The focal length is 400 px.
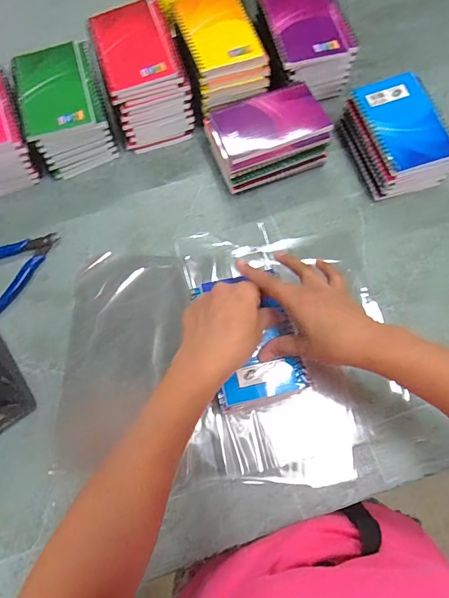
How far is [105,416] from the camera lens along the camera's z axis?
1.460 ft

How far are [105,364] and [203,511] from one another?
0.636 feet

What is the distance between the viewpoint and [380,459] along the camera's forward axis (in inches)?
16.69

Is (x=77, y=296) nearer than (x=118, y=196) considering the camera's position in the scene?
Yes

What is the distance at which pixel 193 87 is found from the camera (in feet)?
1.656

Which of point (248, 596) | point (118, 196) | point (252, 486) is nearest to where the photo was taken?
point (248, 596)

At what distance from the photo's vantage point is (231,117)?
1.678ft

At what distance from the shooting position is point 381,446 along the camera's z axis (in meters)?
0.428

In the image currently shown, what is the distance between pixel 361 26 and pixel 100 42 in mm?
401

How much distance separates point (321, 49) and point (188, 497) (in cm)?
55.1

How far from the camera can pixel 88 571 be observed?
0.806 ft

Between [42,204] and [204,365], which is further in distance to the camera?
[42,204]

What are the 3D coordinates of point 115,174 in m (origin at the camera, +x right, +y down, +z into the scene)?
(-0.148, -0.169, 0.543)

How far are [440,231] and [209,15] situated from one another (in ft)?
1.332

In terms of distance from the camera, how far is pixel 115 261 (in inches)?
19.69

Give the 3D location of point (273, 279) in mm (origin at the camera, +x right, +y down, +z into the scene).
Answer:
(45, -18, 365)

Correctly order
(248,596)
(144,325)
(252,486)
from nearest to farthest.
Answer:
(248,596)
(252,486)
(144,325)

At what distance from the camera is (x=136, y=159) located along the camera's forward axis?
0.556m

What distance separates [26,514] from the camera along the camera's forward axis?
415 millimetres

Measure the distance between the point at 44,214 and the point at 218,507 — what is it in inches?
16.57

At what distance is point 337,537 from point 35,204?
52.5 cm

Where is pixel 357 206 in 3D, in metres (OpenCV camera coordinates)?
(0.171, -0.119, 0.517)

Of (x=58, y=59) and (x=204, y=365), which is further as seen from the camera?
(x=58, y=59)
